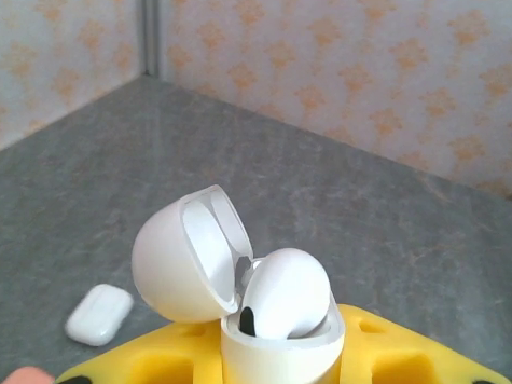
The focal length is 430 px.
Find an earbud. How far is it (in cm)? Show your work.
Location: (285, 303)
Opposite edges: (246, 288), (329, 302)
Apparent span = sqrt((329 - 246)**2 + (302 - 288)**2) = 84 px
Actual span ~ 1.4 cm
Depth = focal length * actual span / apparent span = 430 * 1.4 / 84 = 7.2 cm
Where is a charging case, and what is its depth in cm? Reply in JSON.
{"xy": [280, 383], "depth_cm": 6.3}
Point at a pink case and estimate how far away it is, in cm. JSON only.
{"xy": [28, 381], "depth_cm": 33.7}
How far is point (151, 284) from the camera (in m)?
0.066
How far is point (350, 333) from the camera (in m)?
0.074
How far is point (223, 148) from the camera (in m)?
0.668
